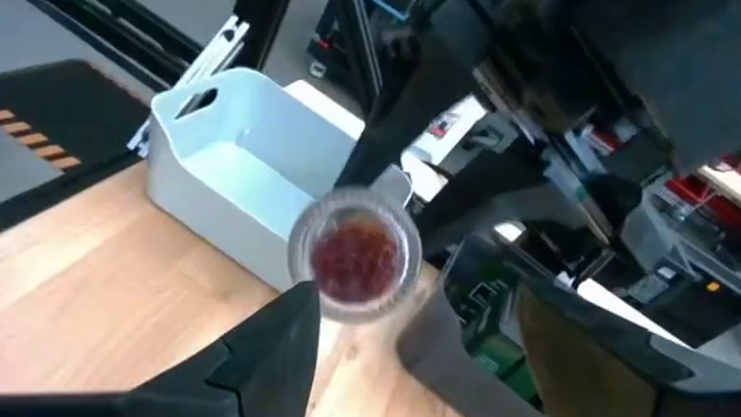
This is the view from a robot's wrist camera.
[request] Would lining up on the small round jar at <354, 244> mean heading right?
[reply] No
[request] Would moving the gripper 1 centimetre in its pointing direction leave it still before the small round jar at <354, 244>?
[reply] Yes
